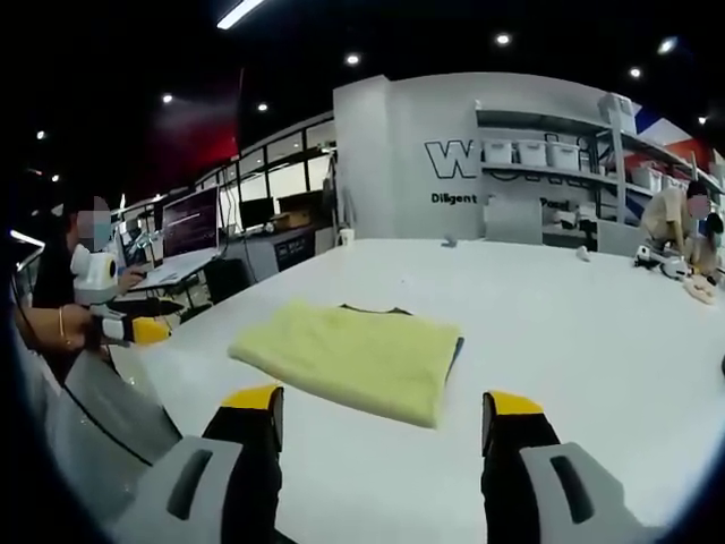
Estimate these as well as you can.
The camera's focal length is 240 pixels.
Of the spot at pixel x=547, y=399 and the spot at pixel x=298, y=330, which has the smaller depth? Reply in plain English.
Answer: The spot at pixel x=547, y=399 and the spot at pixel x=298, y=330 differ in depth, and the closer of them is the spot at pixel x=547, y=399.
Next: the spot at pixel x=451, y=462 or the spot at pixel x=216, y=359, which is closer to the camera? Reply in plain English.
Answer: Checking the spot at pixel x=451, y=462 against the spot at pixel x=216, y=359, the one with less depth is the spot at pixel x=451, y=462.
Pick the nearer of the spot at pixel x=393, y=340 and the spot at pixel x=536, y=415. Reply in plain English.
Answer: Of the spot at pixel x=393, y=340 and the spot at pixel x=536, y=415, the camera is closer to the spot at pixel x=536, y=415.
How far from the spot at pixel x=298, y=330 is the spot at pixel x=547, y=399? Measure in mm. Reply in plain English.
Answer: Straight-line distance, the spot at pixel x=547, y=399 to the spot at pixel x=298, y=330: 447 mm.
